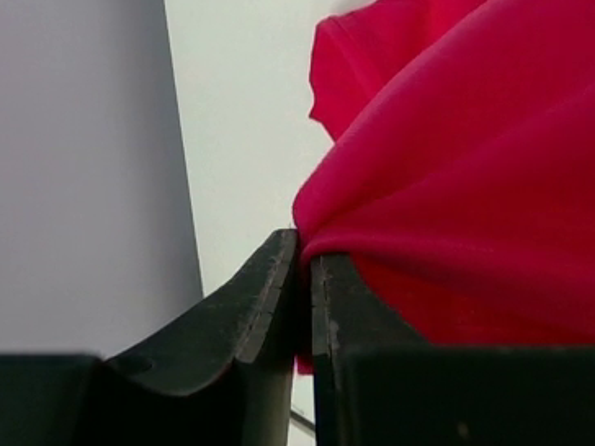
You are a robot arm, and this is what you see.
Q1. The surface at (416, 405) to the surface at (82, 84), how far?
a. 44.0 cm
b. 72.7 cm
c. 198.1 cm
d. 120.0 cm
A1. a

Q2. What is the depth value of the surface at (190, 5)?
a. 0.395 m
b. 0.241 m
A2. a

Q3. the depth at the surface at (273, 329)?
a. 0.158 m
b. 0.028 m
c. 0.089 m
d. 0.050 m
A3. c

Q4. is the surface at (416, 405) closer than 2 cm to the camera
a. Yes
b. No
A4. b

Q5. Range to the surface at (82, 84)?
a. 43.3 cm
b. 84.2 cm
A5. a

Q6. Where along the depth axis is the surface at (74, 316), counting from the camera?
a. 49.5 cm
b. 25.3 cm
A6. a

